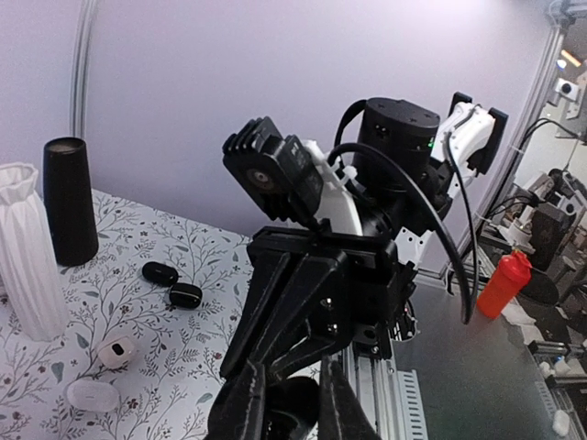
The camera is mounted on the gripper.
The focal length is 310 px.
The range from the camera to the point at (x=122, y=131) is 67 centimetres.
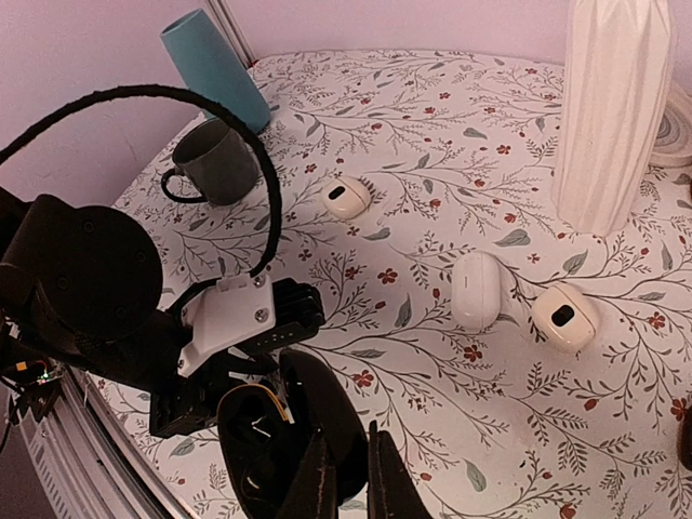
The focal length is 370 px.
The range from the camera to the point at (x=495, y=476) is 21 centimetres.
